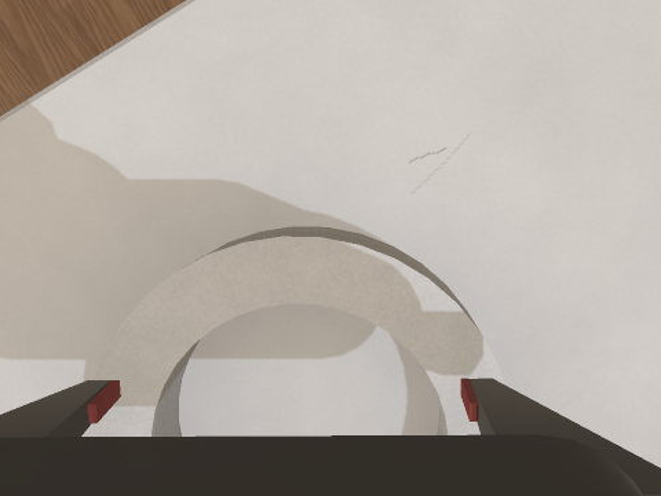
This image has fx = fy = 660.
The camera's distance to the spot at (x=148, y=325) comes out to 0.17 m.
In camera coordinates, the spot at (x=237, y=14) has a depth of 0.18 m.
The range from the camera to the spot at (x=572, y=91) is 0.18 m.
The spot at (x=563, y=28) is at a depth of 0.17 m.
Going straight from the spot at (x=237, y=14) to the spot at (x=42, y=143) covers 0.06 m.
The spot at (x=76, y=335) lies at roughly 0.19 m from the camera.
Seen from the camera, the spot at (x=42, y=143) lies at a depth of 0.19 m.
